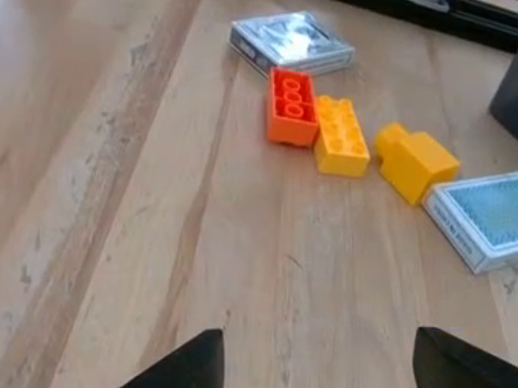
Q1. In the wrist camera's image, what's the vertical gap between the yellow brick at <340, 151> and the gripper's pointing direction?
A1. 1.0 cm up

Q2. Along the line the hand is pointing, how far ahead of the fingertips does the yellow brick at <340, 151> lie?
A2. 24.4 cm

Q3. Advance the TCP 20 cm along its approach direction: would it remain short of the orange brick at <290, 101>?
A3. yes

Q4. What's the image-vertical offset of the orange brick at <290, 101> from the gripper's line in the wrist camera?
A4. 4.1 cm up

